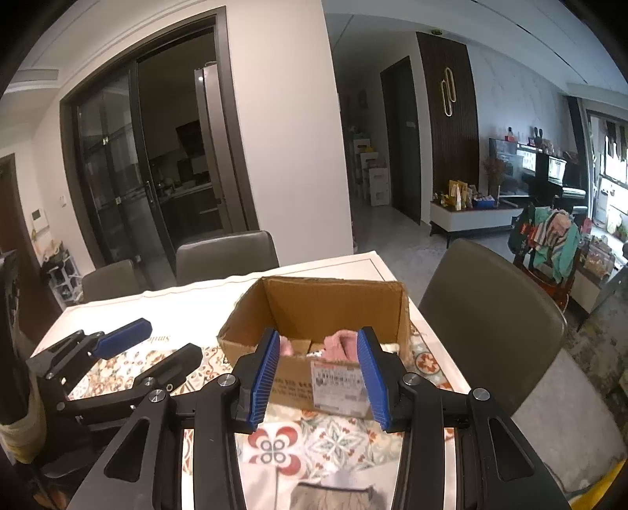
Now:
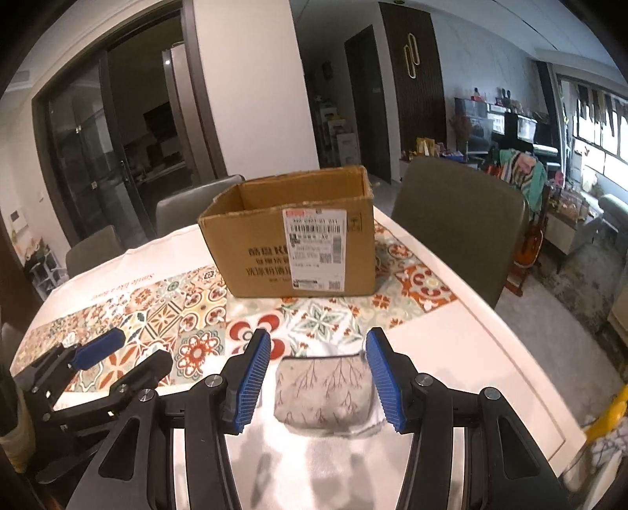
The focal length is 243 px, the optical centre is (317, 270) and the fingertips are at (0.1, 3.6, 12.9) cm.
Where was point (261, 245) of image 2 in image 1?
[285, 378]
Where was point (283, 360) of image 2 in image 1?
[299, 485]
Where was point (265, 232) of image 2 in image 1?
[291, 370]
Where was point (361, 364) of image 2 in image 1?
[367, 500]
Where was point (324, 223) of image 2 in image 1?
[354, 377]
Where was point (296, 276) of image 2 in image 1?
[318, 402]
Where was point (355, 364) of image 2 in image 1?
[362, 500]
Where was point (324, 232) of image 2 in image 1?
[353, 383]
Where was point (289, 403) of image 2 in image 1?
out of view
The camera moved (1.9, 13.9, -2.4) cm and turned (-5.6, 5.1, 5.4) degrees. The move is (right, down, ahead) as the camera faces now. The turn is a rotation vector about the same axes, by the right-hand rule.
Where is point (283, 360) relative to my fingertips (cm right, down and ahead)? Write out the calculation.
Match in image 1: (299, 485)
Lens distortion: too large to triangulate
Estimated depth ≈ 25.2 cm
Right of the camera ≈ -3.7 cm
Down from the camera ≈ 9.8 cm
From the fingertips = (right, down, depth) − fingertips = (-3.7, 9.8, 25.2) − (0.1, 3.6, 12.9) = (-3.8, 6.2, 12.3) cm
Between the fingers? no
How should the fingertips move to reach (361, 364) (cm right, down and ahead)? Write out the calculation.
Match in image 1: (367, 500)
Lens distortion: too large to triangulate
Estimated depth ≈ 22.8 cm
Right of the camera ≈ 4.4 cm
Down from the camera ≈ 9.4 cm
From the fingertips = (right, down, depth) − fingertips = (4.4, 9.4, 22.8) − (0.1, 3.6, 12.9) = (4.3, 5.8, 9.9) cm
Between the fingers? no
